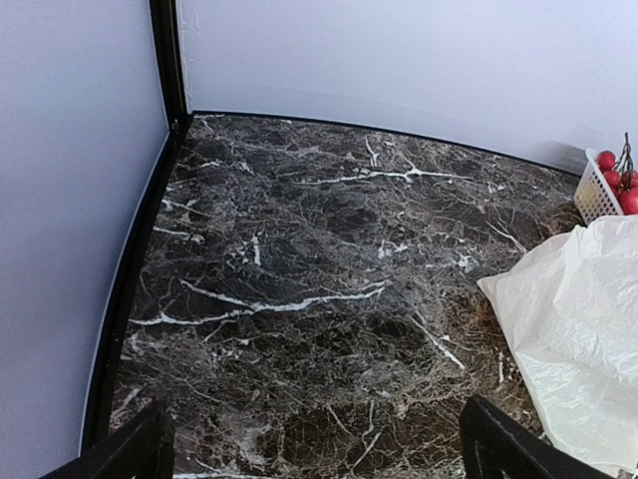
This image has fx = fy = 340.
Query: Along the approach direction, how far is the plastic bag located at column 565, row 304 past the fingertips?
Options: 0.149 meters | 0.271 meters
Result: 0.149 meters
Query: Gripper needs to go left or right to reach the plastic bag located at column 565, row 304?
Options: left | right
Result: right
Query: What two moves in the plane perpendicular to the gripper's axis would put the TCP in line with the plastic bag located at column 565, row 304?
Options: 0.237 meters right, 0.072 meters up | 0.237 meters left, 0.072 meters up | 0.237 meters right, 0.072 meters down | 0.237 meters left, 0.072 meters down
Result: 0.237 meters right, 0.072 meters down
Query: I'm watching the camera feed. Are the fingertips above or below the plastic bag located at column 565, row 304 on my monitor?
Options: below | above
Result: below
